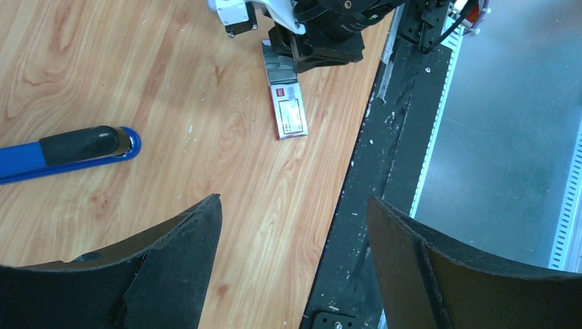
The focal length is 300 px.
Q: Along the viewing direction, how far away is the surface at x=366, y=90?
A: It's roughly 426 millimeters from the lens.
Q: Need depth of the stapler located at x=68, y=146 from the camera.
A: Around 260 millimeters.
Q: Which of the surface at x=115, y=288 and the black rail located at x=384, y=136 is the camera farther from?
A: The farther one is the black rail located at x=384, y=136.
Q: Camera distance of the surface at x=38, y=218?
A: Depth: 299 millimeters.
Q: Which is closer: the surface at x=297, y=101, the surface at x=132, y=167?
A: The surface at x=132, y=167 is nearer.
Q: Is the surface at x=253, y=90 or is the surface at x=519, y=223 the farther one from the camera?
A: It would be the surface at x=519, y=223.
